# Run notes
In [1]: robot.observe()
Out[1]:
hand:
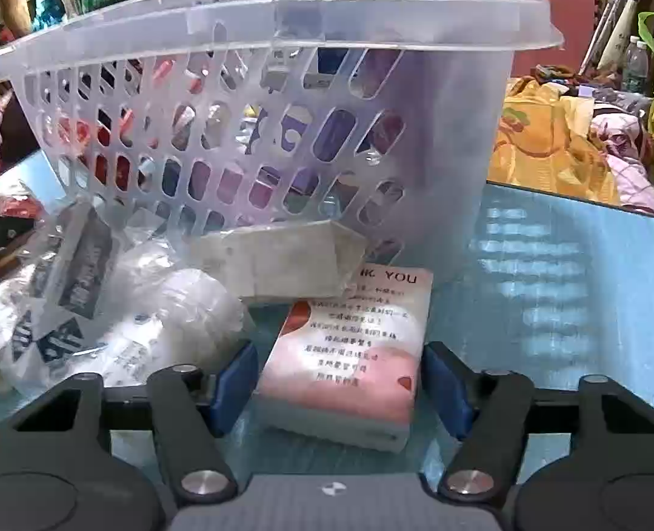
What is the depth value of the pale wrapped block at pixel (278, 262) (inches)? About 6.4 in
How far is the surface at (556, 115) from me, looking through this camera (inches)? About 30.0 in
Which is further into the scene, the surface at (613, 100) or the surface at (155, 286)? The surface at (613, 100)
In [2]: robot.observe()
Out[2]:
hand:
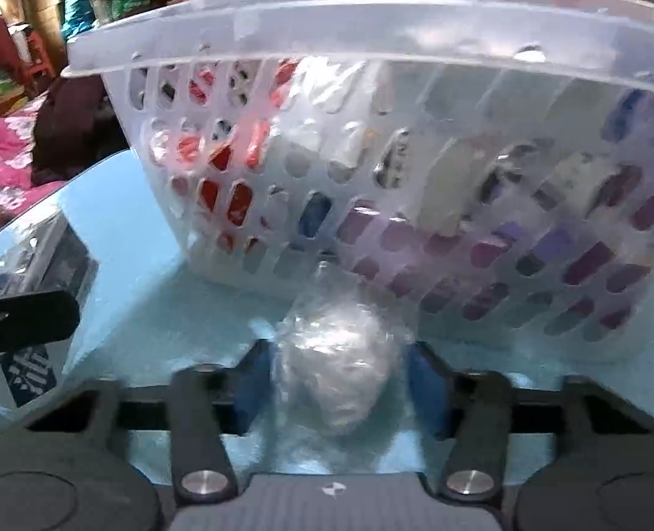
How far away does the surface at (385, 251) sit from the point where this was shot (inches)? About 6.4 in
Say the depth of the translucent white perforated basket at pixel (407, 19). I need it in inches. About 3.6 in
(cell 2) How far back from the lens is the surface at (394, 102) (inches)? About 4.6 in
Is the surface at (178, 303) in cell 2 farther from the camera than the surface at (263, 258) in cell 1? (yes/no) Yes
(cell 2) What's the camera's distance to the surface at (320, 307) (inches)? About 5.5 in
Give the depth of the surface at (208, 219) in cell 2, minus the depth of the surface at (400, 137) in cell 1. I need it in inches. 1.7 in
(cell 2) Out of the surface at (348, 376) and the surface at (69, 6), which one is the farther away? The surface at (69, 6)
